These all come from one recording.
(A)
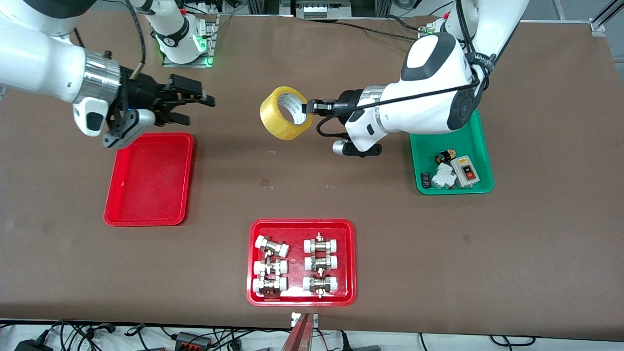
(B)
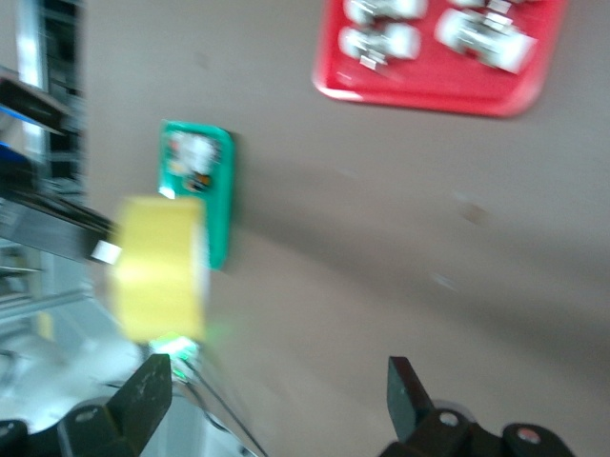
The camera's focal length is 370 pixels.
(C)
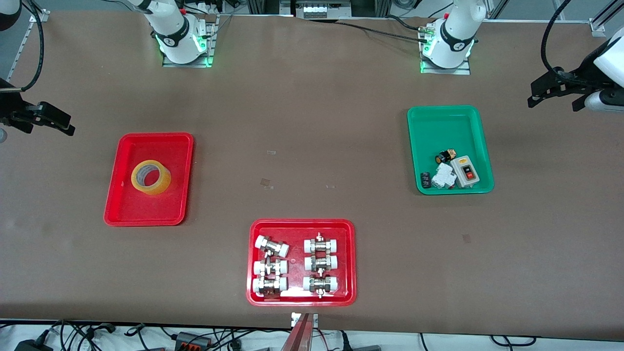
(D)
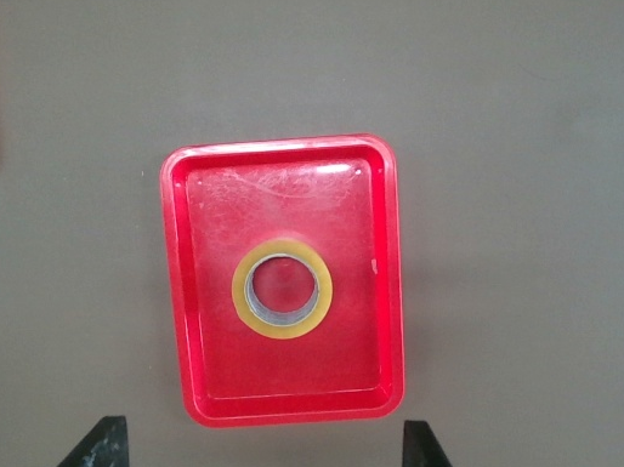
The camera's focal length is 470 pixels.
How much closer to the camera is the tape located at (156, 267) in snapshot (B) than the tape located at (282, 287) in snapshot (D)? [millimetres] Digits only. 295
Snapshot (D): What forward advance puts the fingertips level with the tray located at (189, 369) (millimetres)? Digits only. 391
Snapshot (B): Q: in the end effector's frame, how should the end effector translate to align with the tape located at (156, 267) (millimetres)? 104 left / 17 up
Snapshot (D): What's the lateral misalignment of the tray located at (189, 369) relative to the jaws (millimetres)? 118 left
